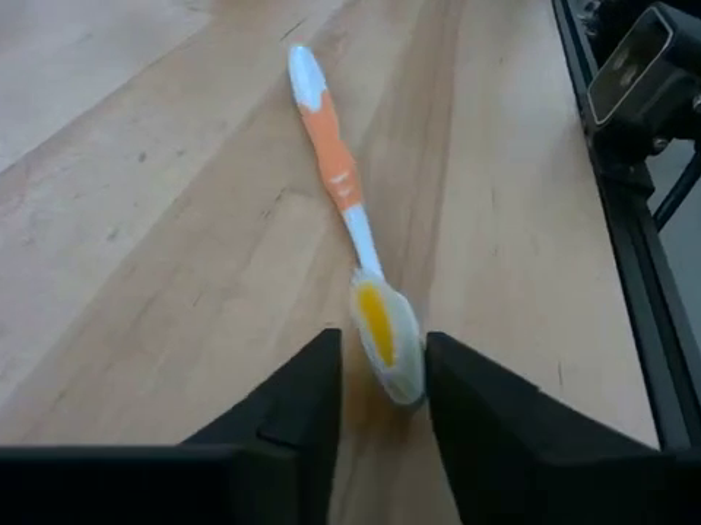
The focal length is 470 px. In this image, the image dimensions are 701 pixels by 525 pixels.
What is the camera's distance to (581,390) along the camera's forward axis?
0.123m

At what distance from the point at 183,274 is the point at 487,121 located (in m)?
0.155

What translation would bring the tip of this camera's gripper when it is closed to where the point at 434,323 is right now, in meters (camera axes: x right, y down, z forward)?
(0.014, -0.004, 0.018)

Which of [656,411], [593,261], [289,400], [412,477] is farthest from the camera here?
[593,261]

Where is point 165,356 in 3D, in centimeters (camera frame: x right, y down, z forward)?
(-4.1, 2.1, 10.3)

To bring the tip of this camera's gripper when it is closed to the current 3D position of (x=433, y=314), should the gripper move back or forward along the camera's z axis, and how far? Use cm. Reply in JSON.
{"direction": "forward", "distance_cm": 1.9}

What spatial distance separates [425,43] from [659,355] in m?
0.198

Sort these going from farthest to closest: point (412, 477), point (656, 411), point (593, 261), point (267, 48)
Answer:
point (267, 48)
point (593, 261)
point (656, 411)
point (412, 477)

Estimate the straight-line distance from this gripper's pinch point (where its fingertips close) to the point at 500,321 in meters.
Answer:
0.041

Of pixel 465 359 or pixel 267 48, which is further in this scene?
pixel 267 48

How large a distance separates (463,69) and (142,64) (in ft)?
0.513

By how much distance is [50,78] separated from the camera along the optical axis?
16.1cm

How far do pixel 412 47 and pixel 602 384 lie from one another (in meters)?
0.196

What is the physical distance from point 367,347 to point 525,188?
110mm

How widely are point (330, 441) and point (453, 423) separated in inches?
0.89

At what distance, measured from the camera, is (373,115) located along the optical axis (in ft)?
0.635

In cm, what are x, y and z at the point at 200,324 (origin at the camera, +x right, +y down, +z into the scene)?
(-3.5, 1.5, 11.0)

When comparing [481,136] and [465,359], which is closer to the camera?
[465,359]

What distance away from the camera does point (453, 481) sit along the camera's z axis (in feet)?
0.289

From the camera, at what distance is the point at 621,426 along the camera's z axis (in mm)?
118

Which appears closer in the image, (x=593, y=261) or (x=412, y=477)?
(x=412, y=477)

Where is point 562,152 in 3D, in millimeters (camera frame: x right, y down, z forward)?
(94, -49, 211)

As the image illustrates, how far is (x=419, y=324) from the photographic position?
125 millimetres

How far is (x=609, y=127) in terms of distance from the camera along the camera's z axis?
20.6cm

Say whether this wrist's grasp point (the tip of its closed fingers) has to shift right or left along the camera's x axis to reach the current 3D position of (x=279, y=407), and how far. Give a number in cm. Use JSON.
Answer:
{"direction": "left", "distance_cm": 1.8}

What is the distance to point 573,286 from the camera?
151 millimetres

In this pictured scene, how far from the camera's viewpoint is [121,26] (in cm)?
19.6
